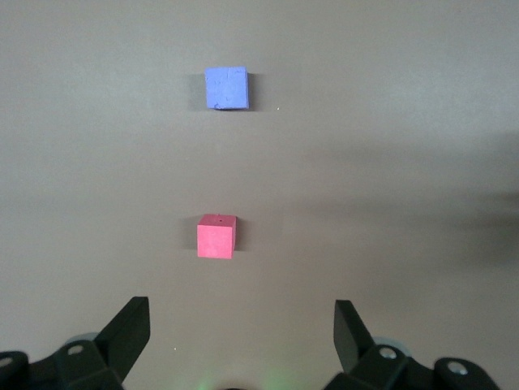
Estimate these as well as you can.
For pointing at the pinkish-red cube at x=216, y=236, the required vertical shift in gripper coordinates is down.
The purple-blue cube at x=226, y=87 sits 15.3 inches from the gripper's fingertips.
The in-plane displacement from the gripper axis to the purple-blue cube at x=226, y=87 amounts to 1.7 inches to the left and 8.0 inches up.
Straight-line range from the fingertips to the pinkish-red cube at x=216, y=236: 14.9 inches.
